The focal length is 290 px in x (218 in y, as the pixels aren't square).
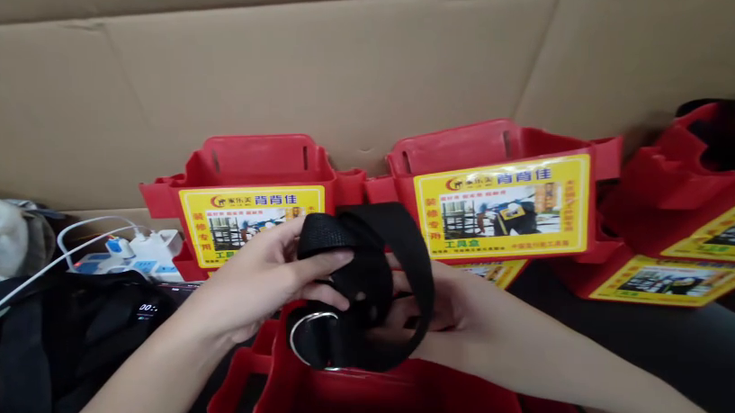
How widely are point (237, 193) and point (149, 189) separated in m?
0.079

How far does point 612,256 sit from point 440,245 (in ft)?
0.799

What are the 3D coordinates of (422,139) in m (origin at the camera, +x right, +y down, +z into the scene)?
(0.061, -0.103, 0.364)

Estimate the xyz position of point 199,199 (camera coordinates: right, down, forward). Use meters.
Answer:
(-0.145, -0.009, 0.227)

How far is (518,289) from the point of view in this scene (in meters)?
0.496

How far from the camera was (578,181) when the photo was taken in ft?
0.872

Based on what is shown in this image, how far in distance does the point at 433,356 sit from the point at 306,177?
27.5 centimetres

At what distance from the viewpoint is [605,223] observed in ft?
1.354

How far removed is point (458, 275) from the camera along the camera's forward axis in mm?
162

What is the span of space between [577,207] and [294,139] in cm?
27.4

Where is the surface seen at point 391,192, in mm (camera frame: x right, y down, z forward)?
(21, -17, 285)

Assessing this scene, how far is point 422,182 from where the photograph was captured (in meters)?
0.269

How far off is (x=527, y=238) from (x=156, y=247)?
1.418ft

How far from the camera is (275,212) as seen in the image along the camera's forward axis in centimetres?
25.0

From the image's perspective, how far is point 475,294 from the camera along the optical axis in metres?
0.151

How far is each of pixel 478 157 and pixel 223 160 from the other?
0.957 feet

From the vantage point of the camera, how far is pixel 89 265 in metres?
0.369

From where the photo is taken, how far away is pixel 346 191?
0.954ft
